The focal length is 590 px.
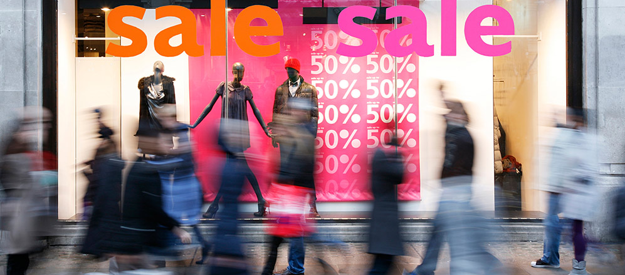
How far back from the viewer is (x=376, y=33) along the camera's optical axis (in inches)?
353

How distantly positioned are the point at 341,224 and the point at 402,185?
1.32 meters

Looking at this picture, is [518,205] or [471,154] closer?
[471,154]

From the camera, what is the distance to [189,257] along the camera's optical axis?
23.7 ft

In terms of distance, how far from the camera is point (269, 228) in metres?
5.69

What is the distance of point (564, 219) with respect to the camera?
6.08 m

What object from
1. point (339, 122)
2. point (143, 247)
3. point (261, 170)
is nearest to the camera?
point (143, 247)

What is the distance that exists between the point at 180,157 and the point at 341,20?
4.52 metres

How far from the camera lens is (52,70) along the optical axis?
8071mm

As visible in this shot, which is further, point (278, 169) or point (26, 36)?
point (26, 36)

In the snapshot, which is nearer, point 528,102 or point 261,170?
point 261,170

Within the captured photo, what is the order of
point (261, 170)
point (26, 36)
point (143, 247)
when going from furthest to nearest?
point (26, 36) > point (261, 170) > point (143, 247)

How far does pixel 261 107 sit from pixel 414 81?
238cm

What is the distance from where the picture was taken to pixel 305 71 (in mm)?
9141

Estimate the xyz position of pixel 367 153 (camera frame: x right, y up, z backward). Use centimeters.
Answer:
(82, -24, -886)

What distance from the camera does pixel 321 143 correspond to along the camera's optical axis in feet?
30.4

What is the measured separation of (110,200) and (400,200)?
5679 millimetres

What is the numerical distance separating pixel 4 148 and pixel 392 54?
563 centimetres

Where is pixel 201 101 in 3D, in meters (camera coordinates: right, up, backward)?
(-1.69, 0.54, -8.99)

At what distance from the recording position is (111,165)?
13.7 ft

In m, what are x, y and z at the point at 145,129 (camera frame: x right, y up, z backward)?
(-1.27, 0.06, -4.48)

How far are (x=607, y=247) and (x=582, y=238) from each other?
1.95 metres

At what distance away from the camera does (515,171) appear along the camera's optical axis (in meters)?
9.22
